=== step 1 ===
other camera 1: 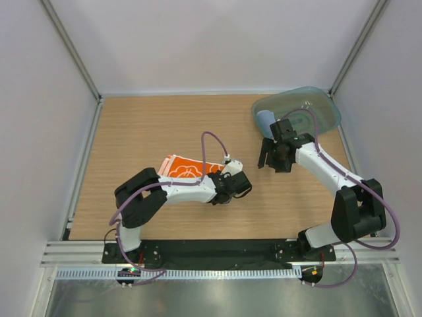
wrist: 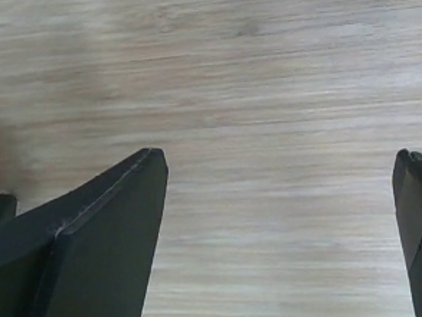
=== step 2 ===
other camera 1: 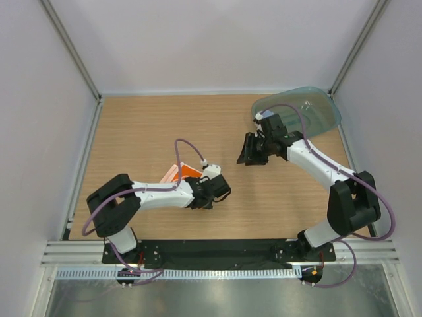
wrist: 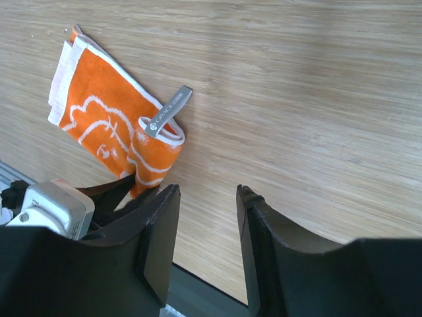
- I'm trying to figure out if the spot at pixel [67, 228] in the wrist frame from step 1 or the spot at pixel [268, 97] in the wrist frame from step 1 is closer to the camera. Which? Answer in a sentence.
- Pretty sure it's the spot at pixel [67, 228] in the wrist frame from step 1.
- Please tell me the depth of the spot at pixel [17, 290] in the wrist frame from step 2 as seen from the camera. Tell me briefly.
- Around 31 millimeters.
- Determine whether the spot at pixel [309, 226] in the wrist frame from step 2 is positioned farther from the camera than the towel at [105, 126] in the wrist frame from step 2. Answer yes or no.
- No
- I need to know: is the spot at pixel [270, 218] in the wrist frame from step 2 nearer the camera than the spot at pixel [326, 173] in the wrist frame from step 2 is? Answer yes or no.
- Yes
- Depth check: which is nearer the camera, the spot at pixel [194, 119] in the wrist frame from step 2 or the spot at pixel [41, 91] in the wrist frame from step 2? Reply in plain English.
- The spot at pixel [194, 119] in the wrist frame from step 2, by the look of it.
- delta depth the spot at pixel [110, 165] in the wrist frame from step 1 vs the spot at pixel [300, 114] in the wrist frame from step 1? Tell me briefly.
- 47 millimeters behind.
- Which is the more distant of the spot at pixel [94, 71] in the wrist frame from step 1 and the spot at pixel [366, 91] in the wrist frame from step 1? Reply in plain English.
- the spot at pixel [94, 71] in the wrist frame from step 1
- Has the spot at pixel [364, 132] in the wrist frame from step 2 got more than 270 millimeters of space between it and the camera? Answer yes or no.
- No
